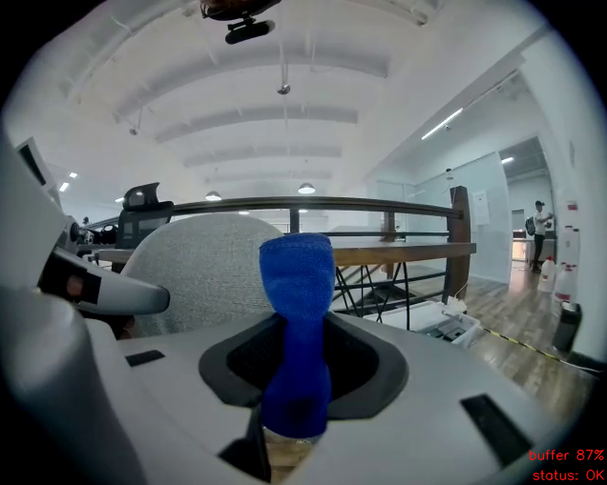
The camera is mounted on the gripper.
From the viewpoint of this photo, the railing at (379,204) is 0.88 m away.
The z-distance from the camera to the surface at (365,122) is 2.51 m.
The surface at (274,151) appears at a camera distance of 3.98 m.
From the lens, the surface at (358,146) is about 3.00 m away.
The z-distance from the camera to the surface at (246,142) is 3.53 m.
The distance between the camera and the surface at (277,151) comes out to 3.98 m.
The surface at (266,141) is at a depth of 3.60 m.
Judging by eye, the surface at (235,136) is 3.22 m from the camera.
